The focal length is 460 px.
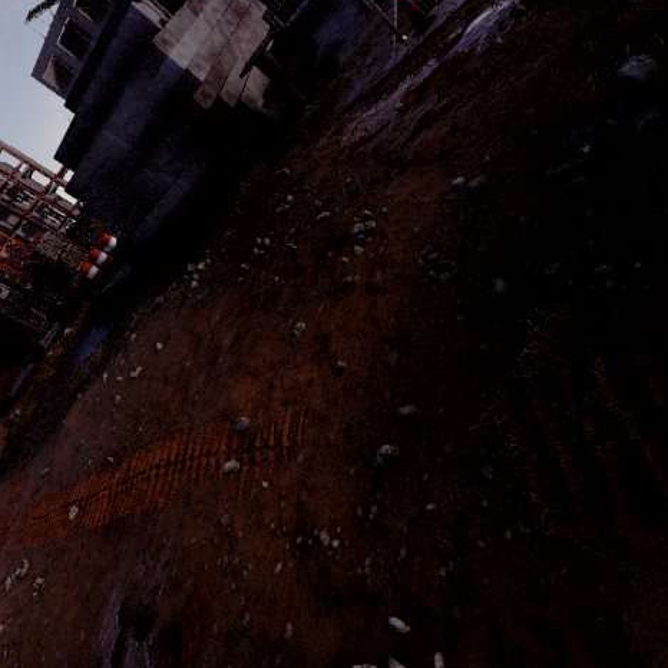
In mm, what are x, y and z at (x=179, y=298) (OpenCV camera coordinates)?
(-2438, -568, 7138)

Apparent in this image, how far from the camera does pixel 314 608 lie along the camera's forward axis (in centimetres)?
235

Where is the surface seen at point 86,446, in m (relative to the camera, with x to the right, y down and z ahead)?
(-3.72, 1.67, 6.87)

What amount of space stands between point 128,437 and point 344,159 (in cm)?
442

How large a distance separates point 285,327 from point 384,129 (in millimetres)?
2298

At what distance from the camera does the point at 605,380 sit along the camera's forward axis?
186cm

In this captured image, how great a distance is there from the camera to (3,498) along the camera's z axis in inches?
406

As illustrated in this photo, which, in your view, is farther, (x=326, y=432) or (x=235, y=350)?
(x=235, y=350)

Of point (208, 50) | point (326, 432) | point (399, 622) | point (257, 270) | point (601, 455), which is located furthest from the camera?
point (208, 50)

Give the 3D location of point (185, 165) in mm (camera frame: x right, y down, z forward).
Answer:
(-2761, -3139, 8261)

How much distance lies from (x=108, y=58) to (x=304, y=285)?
6.28 m

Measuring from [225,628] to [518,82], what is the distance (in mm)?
3995

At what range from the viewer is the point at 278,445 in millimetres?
3229

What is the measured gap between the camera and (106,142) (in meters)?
8.11

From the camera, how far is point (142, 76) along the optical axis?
7097 millimetres

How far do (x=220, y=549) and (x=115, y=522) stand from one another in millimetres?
2441

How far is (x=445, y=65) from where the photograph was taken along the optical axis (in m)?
4.24

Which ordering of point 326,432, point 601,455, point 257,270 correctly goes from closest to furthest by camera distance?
1. point 601,455
2. point 326,432
3. point 257,270

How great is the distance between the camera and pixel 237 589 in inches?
109

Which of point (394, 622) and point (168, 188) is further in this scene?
point (168, 188)

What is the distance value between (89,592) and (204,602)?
7.42 feet

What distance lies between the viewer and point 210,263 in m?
6.87

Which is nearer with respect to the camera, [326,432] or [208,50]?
[326,432]
